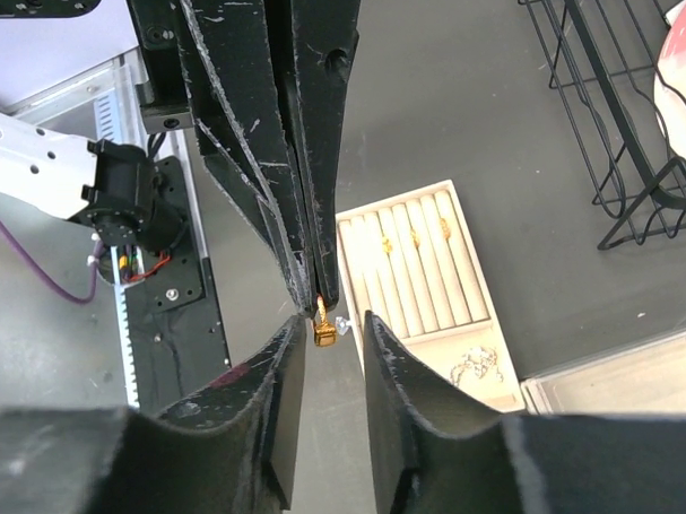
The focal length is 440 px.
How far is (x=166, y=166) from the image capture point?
1.876 ft

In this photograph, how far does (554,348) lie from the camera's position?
16.04 inches

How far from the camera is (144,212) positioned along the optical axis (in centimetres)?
44.1

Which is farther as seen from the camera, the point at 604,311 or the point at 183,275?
the point at 183,275

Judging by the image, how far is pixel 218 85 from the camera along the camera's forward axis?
0.390ft

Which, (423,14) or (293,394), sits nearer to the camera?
(293,394)

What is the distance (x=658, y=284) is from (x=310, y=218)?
15.69 inches

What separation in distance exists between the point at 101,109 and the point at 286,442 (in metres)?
0.69

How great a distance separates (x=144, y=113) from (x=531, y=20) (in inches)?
19.70

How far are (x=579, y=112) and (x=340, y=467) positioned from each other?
1.440 ft

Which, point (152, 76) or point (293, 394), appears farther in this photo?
point (152, 76)

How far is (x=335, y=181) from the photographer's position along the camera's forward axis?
0.14 meters

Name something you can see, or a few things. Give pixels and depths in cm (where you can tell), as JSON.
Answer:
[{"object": "black wire basket", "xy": [618, 127]}, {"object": "small gold-orange ring", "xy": [322, 333]}, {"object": "beige tray", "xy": [427, 286], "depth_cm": 44.3}, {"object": "silver chain", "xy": [482, 363]}]

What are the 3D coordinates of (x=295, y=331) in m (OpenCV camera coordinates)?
(-0.013, 0.021, 0.126)

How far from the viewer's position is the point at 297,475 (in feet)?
1.42

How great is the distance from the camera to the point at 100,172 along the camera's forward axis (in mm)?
409

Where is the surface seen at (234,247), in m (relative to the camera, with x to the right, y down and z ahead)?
(-0.128, -0.010, 0.524)

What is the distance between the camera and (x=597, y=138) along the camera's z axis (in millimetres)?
453
